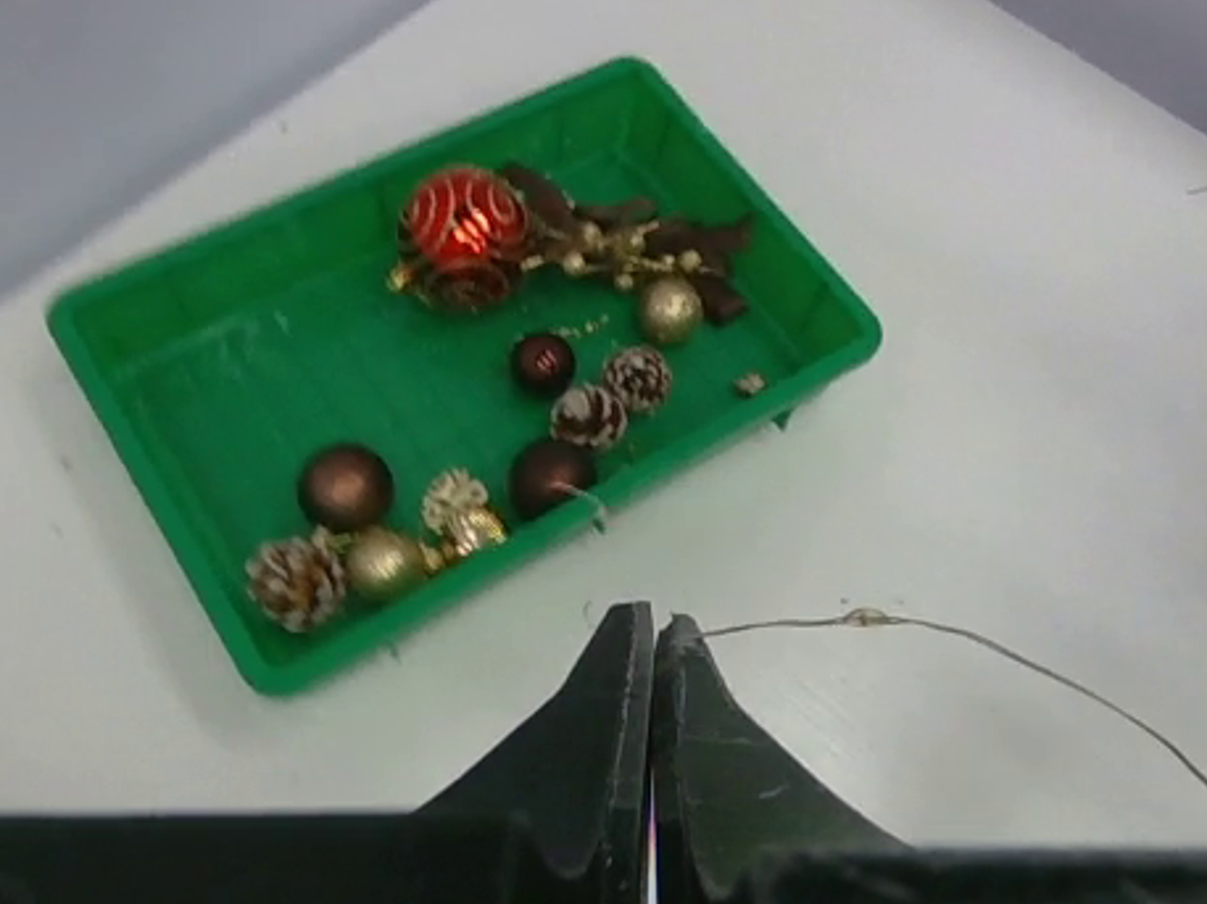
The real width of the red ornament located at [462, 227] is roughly 7.0 centimeters.
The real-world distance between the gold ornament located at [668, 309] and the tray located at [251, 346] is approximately 23.7 centimeters.
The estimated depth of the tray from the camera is 58.0 centimeters.
